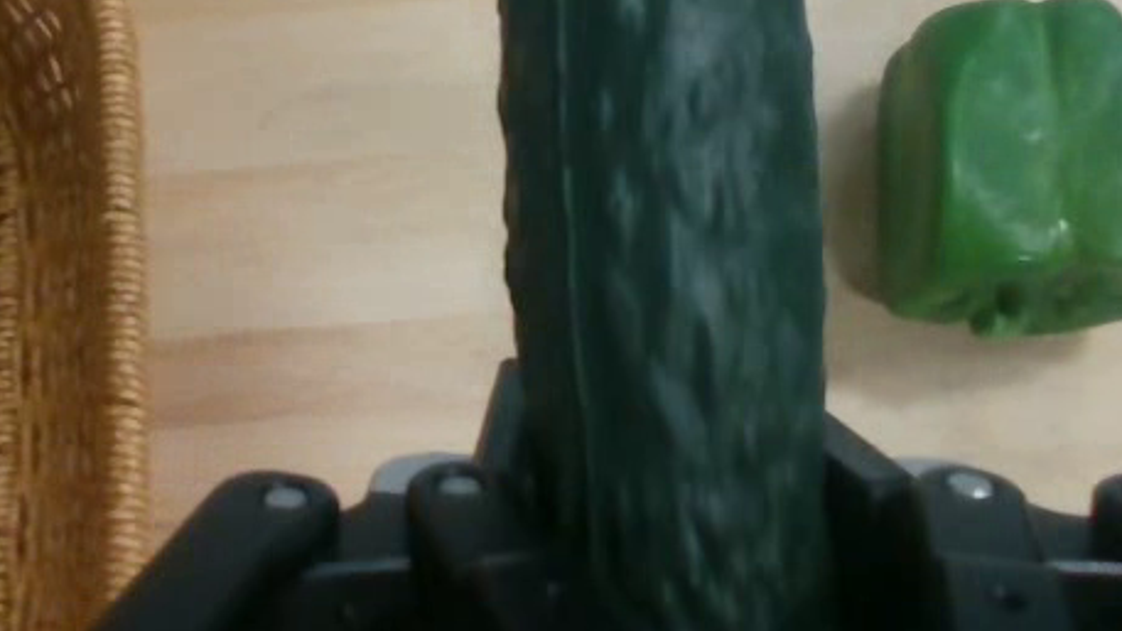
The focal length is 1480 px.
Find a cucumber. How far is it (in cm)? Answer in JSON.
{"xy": [654, 40], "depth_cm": 13.8}
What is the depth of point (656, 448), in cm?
13.3
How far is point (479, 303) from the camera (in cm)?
40.6
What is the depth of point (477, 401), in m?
0.40
